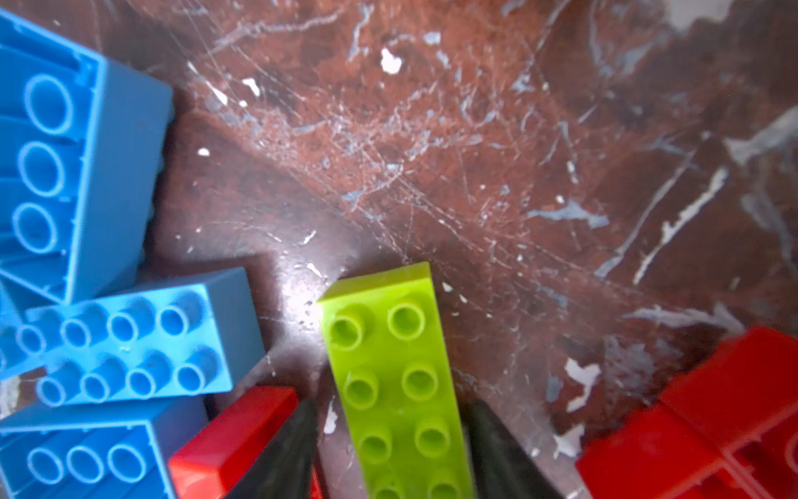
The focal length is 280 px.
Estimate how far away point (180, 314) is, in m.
0.075
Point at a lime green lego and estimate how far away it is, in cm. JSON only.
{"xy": [380, 321], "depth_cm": 7.4}
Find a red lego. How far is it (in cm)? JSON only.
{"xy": [710, 444], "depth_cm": 6.9}
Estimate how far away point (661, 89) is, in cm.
7.4
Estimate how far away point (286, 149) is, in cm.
8.8
